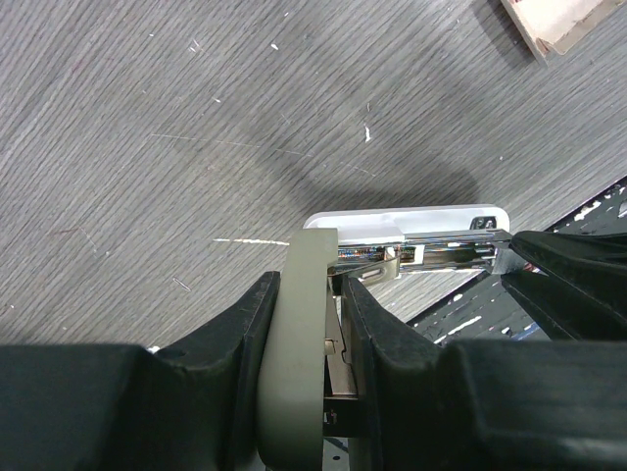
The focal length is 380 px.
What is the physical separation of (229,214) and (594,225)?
8.20 inches

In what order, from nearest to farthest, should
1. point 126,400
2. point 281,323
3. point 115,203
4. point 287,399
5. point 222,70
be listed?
point 126,400 < point 287,399 < point 281,323 < point 222,70 < point 115,203

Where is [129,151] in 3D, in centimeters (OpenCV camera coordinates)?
(-8.7, -4.1, 18.2)

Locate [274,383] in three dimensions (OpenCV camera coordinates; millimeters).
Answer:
(-9, 32, 85)

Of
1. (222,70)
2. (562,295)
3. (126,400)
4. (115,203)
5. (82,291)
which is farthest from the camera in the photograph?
(82,291)

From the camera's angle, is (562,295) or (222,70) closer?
(562,295)

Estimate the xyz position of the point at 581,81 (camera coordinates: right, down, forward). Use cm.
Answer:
(12.7, -7.3, 18.0)

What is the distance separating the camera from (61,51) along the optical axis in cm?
15.9

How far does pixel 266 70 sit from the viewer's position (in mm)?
168

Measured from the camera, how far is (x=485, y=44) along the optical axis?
169 mm

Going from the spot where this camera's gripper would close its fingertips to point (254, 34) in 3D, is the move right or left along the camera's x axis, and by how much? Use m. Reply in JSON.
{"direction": "left", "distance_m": 0.023}

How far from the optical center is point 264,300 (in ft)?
0.362

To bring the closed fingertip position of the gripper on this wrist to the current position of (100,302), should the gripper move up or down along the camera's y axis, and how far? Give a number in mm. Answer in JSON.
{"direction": "down", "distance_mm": 22}

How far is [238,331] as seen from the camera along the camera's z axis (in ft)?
0.289

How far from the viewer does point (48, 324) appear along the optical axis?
23.1cm

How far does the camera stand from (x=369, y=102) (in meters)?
0.178

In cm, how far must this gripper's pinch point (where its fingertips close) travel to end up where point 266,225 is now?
6.6

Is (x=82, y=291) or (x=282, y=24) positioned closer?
(x=282, y=24)

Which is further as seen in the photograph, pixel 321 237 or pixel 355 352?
pixel 321 237

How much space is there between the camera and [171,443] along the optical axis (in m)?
0.044

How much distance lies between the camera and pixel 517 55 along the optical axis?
0.172 metres

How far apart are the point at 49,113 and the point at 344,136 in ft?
0.441

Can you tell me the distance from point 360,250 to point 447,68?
0.091 m

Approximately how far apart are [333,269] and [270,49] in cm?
9.7

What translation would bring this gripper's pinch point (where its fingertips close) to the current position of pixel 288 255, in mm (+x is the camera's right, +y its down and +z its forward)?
(-7, -10, -7)

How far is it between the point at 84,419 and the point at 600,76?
9.11 inches

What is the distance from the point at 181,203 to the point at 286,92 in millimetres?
77
